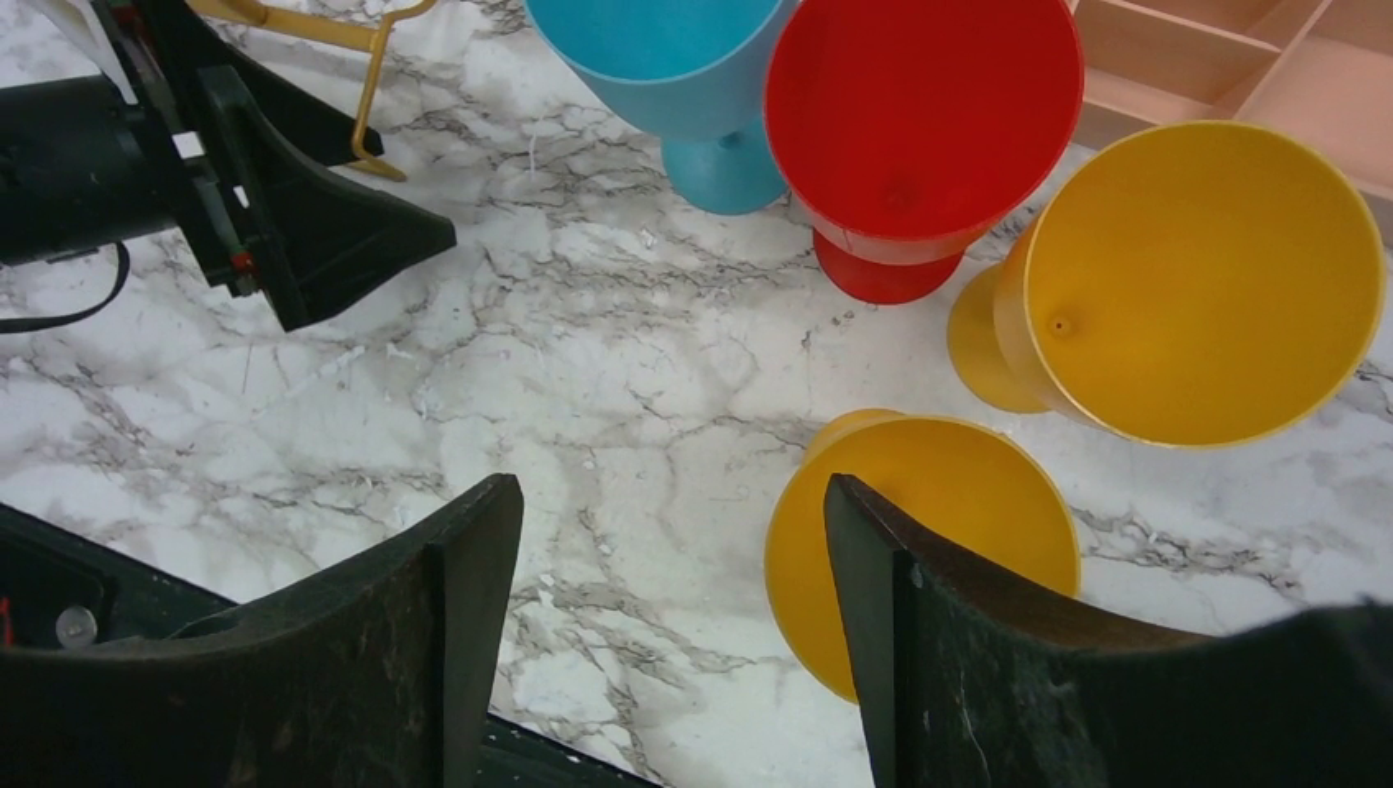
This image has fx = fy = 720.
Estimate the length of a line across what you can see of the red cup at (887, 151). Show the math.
Actual size ≈ 7.7 cm
Edge pixels: (772, 151), (1063, 151)
Apparent size = 1063 − 772 = 291 px
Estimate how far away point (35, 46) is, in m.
0.45
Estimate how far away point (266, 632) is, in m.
0.07
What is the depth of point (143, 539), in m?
0.44
